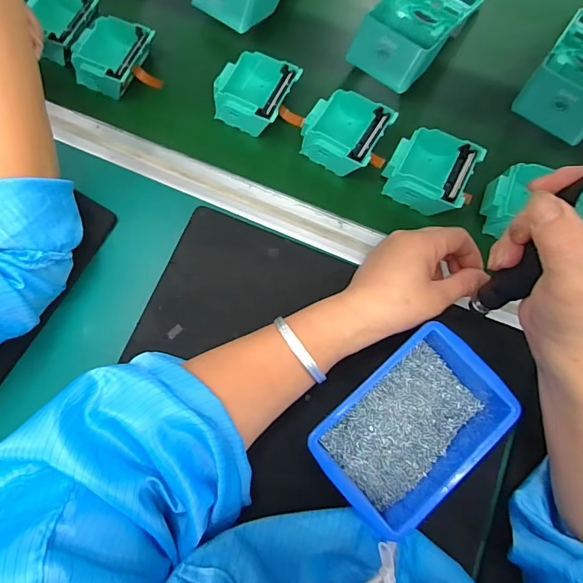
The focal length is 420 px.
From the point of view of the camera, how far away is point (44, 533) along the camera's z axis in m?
0.224

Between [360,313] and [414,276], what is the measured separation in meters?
0.051

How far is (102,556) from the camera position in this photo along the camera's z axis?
9.38 inches

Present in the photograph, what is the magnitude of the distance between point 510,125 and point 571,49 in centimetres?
11.8

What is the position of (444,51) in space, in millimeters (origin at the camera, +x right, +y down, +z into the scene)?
(181, -286, 503)

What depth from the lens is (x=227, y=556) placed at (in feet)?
0.875

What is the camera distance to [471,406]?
37.8 cm

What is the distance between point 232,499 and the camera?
307mm

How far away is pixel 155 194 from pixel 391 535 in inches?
14.40

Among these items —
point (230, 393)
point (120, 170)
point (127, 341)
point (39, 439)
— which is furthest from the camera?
point (120, 170)

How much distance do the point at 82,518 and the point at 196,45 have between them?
0.487m

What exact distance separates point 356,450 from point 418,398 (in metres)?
0.069

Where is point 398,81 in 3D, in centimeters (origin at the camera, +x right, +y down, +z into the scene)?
(11.4, -22.5, 45.1)

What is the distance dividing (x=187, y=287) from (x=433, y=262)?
222mm

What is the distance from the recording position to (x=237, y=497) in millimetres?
314

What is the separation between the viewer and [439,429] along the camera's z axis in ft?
1.213

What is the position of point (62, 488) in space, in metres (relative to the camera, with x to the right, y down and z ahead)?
(-0.140, 0.120, 0.255)

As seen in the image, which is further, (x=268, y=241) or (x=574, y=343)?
(x=268, y=241)

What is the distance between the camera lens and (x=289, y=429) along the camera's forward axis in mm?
380

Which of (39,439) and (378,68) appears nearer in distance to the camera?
(39,439)

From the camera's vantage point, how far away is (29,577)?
208mm

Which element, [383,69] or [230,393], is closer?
[230,393]

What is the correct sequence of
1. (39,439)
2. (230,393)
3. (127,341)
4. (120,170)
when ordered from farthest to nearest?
(120,170) > (127,341) > (230,393) > (39,439)
